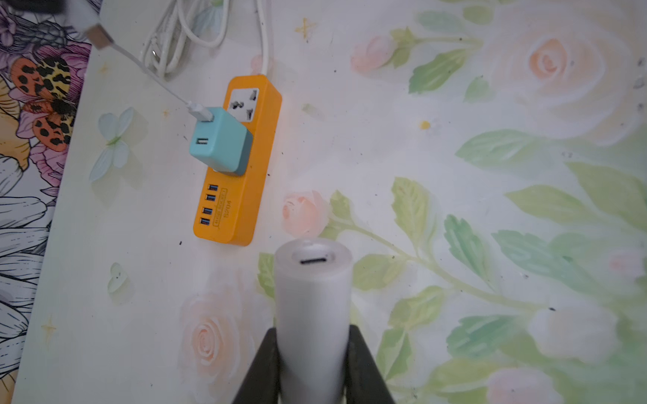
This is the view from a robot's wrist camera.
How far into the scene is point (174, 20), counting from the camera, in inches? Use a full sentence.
In camera coordinates, point (174, 20) has a depth of 13 in.
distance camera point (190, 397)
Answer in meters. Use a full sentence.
Relative to the camera, point (190, 397) sits at a depth of 0.24 m.
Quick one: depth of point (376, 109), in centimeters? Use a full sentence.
Measured from the camera, point (376, 109) is 24 cm away.
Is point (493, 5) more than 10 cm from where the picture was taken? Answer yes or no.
yes
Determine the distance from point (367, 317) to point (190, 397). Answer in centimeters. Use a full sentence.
The distance from point (367, 317) to point (190, 397) is 19 cm.
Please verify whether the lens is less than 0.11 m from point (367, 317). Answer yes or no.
no
